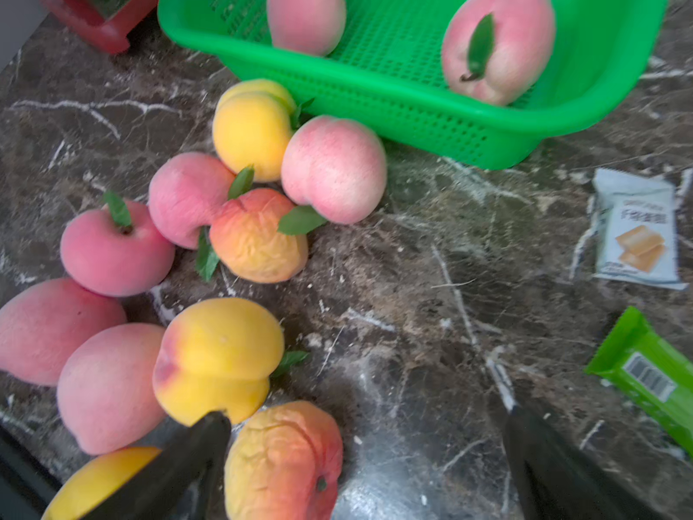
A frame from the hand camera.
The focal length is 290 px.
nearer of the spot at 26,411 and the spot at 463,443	The spot at 463,443
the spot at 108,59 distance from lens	435 mm
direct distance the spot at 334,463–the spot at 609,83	258 mm
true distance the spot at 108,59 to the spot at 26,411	419 mm
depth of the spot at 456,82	241 mm
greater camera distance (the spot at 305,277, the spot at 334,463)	The spot at 305,277
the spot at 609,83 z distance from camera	145 mm
